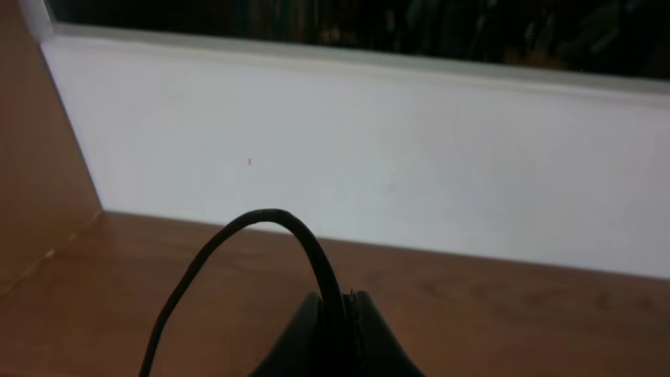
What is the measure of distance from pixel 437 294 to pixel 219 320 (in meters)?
0.38

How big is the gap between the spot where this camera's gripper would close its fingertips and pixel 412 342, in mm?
507

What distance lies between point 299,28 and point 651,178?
0.67 metres

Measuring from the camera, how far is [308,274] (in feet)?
2.11

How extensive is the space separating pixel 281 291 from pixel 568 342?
1.615ft

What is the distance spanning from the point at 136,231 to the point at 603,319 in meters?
0.91

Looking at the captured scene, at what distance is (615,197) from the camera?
2.025 feet

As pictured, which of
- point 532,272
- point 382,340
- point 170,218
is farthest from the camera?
point 170,218

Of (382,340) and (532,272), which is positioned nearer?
(382,340)

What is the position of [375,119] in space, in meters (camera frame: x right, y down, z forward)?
(0.066, -0.119, 0.586)

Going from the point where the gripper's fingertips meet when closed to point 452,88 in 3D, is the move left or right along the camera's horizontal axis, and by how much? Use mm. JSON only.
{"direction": "right", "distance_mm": 187}

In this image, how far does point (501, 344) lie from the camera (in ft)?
1.80

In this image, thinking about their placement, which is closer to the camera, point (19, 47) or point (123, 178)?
point (19, 47)

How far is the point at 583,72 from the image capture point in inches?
22.61

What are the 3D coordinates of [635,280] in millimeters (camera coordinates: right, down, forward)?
(615, 187, 692)

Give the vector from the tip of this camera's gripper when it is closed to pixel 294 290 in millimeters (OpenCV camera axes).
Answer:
(-75, 149, 516)

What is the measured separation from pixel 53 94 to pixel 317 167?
1.620ft

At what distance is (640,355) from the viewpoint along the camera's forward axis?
54.9 cm

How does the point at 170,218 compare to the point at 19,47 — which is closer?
the point at 19,47

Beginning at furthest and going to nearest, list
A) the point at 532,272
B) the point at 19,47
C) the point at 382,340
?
the point at 532,272 → the point at 19,47 → the point at 382,340

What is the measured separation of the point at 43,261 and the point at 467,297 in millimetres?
785

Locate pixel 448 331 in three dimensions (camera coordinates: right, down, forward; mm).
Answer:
(186, 237, 562)

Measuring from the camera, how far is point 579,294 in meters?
0.65

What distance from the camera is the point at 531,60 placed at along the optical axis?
57.5 centimetres

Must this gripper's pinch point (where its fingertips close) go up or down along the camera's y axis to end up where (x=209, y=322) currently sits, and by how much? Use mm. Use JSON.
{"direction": "down", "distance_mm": 180}

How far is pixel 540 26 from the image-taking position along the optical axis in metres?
0.55

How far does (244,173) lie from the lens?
670 millimetres
